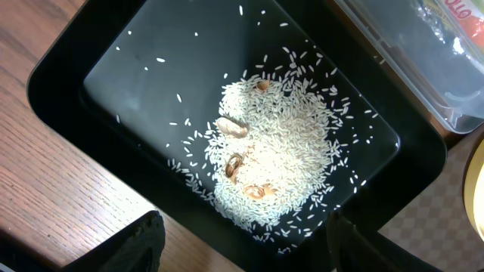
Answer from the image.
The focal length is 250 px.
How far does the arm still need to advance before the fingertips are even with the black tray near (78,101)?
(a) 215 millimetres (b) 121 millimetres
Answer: b
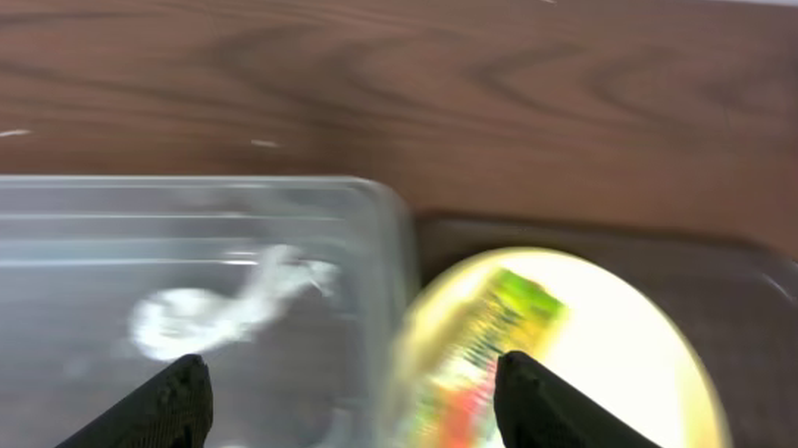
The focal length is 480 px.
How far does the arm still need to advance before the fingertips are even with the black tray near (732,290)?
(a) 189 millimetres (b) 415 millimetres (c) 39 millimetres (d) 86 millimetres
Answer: a
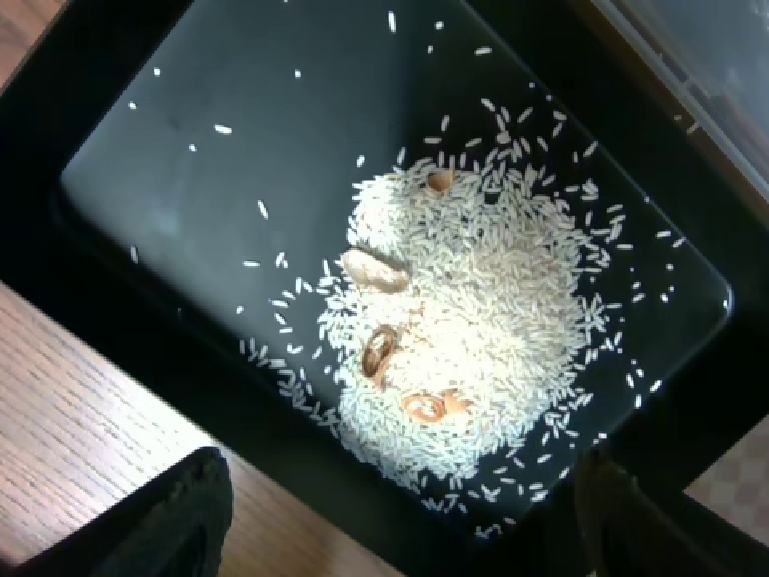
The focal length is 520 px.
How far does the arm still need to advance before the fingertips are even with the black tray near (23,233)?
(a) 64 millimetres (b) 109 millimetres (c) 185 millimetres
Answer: b
